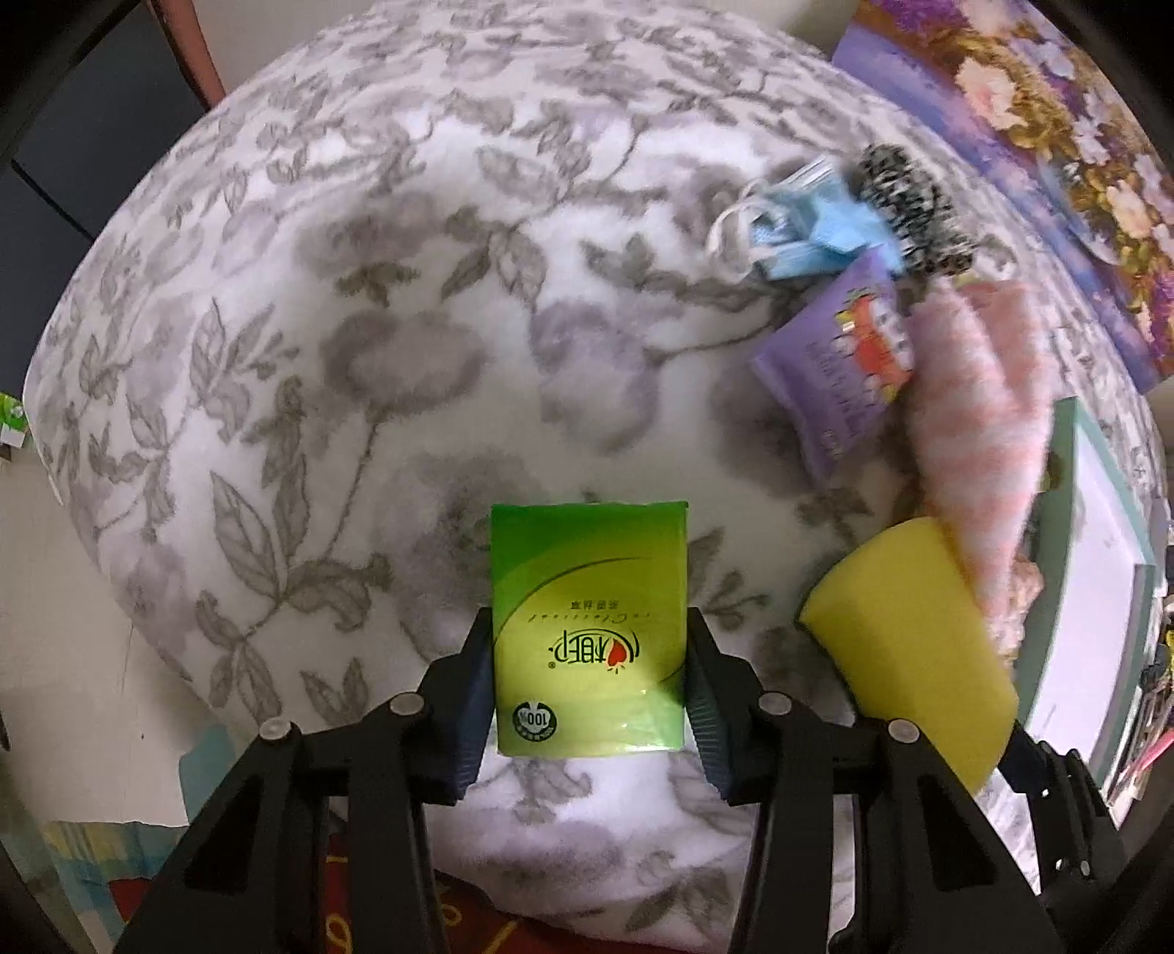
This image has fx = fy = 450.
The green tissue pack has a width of 4 cm.
